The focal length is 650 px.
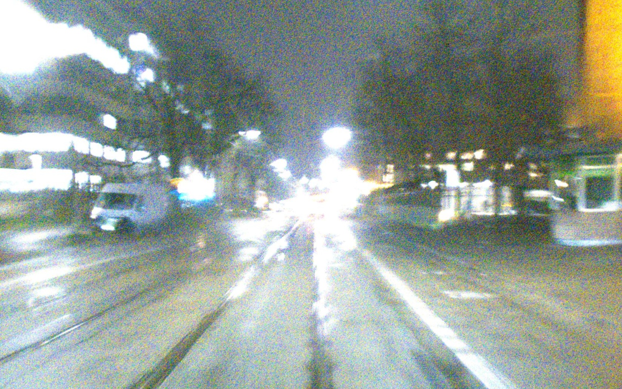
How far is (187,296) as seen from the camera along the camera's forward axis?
10.9 metres

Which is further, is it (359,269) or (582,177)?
(582,177)

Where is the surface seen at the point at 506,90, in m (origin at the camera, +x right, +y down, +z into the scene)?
(16.84, -8.53, 55.61)

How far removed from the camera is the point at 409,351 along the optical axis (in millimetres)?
6875

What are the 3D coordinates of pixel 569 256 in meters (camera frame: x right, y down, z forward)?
(7.05, 1.61, 17.54)

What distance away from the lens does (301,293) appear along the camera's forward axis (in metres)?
11.3

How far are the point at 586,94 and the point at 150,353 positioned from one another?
22.3 m

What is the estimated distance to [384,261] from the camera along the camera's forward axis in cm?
1723

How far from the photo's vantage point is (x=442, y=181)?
39.1 m

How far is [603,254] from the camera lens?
56.5ft

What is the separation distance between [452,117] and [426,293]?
184 ft

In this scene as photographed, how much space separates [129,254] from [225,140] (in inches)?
1352

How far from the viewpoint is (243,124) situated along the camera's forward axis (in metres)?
46.0

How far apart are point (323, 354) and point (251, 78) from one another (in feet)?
127

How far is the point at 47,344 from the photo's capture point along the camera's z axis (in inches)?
285

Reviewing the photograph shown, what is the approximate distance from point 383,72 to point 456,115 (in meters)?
13.3

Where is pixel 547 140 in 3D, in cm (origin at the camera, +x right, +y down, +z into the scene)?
(811, -175, 2211)

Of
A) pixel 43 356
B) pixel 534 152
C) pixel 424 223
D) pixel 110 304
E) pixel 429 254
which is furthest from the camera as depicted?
pixel 424 223

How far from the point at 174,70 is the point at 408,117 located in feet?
67.9

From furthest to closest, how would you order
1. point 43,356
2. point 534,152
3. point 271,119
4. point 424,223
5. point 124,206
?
point 271,119
point 424,223
point 124,206
point 534,152
point 43,356

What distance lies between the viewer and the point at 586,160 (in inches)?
810

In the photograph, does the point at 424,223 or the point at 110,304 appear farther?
the point at 424,223

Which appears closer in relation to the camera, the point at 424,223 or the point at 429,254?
the point at 429,254
